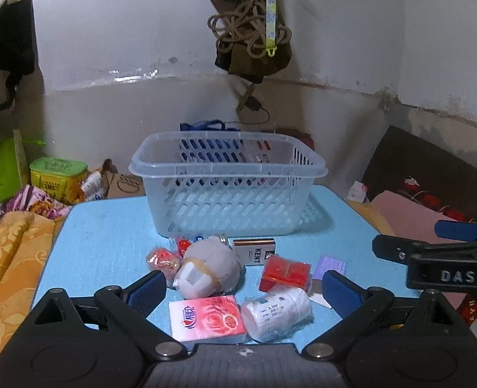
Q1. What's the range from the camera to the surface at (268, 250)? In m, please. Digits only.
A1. 0.331

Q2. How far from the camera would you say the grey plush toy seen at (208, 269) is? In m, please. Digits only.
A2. 0.264

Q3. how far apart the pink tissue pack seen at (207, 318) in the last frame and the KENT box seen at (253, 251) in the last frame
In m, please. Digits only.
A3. 0.122

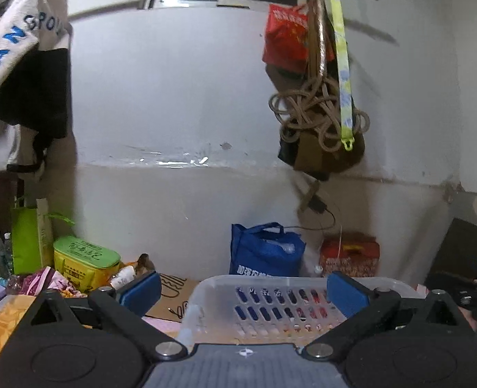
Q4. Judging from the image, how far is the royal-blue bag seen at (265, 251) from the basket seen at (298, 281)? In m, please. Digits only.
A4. 0.525

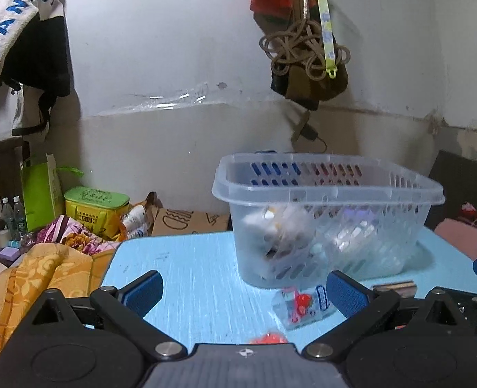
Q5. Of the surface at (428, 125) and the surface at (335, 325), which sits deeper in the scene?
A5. surface at (428, 125)

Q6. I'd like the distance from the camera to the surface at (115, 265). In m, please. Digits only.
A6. 0.321

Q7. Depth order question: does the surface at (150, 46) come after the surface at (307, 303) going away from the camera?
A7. yes

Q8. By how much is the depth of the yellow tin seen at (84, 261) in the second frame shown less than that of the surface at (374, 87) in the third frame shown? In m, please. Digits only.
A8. 0.202

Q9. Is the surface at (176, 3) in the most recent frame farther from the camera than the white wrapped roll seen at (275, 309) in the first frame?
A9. yes

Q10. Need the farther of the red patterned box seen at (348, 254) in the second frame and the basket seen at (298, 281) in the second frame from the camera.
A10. red patterned box

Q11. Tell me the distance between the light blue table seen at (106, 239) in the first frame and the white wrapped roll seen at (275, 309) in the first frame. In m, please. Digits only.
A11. 0.285

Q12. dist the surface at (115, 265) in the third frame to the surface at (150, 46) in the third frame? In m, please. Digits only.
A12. 0.899

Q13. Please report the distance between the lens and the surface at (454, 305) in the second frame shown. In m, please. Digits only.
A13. 0.066

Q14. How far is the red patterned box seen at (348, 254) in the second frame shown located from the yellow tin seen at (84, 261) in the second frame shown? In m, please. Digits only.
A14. 1.015

